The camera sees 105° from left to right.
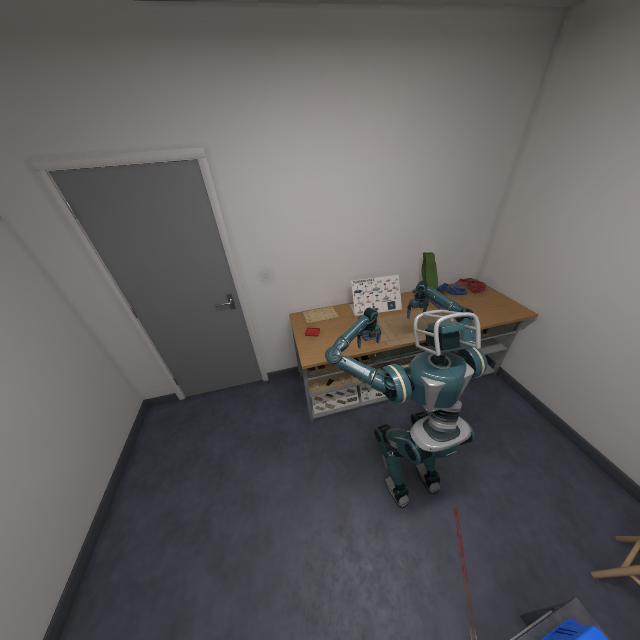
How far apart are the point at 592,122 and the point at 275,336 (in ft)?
8.603

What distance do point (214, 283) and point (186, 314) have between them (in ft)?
1.218

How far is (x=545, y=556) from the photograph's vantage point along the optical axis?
1.418 m

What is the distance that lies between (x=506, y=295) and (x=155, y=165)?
113.43 inches

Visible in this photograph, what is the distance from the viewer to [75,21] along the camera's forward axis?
1102mm

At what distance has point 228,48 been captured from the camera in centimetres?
125.5

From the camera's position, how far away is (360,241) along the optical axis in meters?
2.009

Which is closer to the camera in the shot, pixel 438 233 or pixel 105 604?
pixel 105 604

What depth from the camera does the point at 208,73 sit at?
128.7 centimetres

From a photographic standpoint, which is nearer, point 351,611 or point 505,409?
point 351,611

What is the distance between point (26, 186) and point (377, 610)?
9.822ft

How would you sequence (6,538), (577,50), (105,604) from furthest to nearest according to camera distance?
(577,50), (105,604), (6,538)

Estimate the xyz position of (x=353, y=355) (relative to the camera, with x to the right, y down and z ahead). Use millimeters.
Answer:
(236, 250, 1726)

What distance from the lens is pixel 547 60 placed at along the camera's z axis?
1.613 m

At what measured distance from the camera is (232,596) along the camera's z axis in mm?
1367

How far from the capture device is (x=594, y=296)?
162.5 centimetres

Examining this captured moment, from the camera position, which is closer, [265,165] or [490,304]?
[265,165]

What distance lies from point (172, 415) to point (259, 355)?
3.270ft

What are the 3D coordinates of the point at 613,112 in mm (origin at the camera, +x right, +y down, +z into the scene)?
(1665, -1177, 1388)

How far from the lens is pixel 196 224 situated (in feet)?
5.459

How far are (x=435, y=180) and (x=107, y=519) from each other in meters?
3.410

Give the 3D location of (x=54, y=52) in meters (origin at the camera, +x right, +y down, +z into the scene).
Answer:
(-1.232, -1.241, 1.135)

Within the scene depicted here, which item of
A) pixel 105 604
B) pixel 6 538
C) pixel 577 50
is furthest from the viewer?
pixel 577 50
